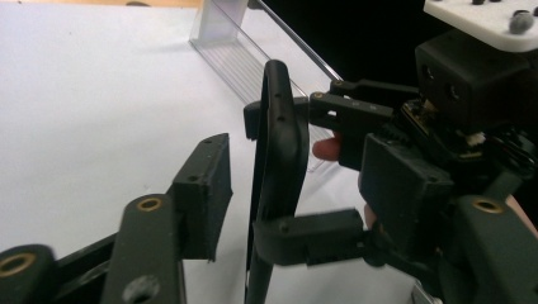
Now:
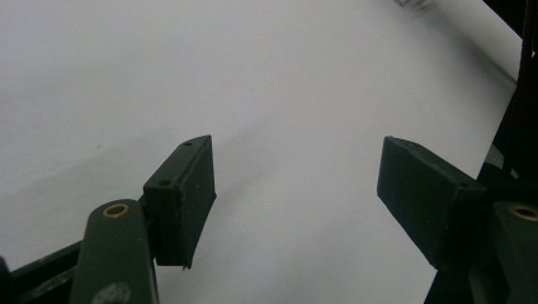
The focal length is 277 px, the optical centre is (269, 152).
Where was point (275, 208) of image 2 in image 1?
out of view
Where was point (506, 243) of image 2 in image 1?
on the gripper
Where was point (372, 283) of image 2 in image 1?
out of view
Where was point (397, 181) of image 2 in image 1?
on the gripper
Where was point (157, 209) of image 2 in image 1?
on the gripper
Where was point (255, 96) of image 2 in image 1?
out of view
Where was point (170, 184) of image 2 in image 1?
on the gripper
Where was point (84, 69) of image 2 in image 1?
out of view
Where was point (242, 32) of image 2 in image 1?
hidden
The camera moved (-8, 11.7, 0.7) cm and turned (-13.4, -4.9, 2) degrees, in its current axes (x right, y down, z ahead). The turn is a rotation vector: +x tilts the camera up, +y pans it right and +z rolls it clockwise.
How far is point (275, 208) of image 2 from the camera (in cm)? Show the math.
Same point in image 1: out of view, so can't triangulate
Depth ≈ 15.9 cm
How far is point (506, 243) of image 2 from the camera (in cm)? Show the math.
Same point in image 1: it moves with the camera, so can't triangulate
Depth ≈ 5.9 cm
